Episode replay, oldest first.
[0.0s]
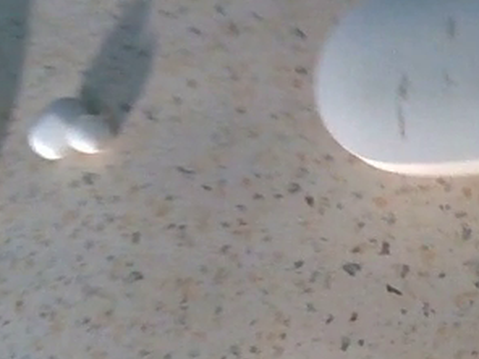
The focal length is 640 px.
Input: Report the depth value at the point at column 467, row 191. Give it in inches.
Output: roughly 5.6 in
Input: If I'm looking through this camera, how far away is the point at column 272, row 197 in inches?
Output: roughly 6.7 in
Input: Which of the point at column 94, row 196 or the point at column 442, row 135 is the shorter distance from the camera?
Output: the point at column 442, row 135
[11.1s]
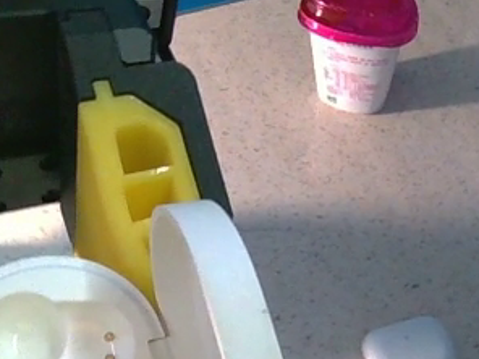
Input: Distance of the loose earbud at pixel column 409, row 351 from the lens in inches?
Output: roughly 16.0 in
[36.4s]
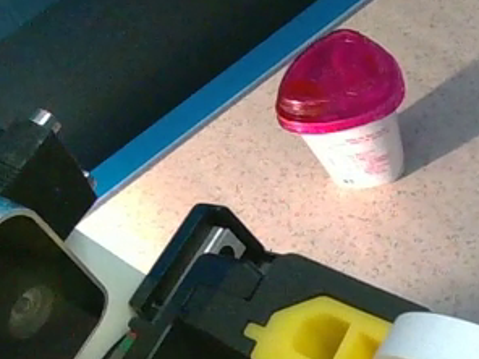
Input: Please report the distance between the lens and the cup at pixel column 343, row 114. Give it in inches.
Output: roughly 18.1 in
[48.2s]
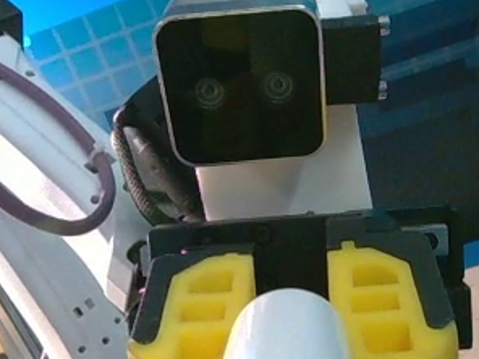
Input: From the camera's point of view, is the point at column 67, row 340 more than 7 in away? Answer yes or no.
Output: yes
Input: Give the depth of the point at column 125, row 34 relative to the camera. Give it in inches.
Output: roughly 28.6 in
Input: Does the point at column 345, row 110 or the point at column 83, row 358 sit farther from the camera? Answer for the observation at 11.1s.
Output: the point at column 345, row 110
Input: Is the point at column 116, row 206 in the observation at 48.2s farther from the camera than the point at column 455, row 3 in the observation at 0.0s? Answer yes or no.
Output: yes
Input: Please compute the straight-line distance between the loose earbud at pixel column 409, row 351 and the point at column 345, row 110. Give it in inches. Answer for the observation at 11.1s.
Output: roughly 9.9 in
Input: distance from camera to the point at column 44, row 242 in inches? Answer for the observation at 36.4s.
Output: roughly 4.2 in
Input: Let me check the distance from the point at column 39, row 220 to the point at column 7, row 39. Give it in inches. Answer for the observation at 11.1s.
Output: roughly 16.4 in
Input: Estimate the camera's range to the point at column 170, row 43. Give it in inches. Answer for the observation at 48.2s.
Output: roughly 6.3 in
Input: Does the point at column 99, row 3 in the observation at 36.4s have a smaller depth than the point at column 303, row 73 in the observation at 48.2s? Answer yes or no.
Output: no
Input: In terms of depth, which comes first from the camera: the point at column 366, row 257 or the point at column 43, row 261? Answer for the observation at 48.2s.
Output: the point at column 366, row 257
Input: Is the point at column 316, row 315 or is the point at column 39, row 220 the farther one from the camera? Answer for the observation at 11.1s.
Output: the point at column 39, row 220
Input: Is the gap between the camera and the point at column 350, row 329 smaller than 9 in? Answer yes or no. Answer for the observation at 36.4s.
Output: yes
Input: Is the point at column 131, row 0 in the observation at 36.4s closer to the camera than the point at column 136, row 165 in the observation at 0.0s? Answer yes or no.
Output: no
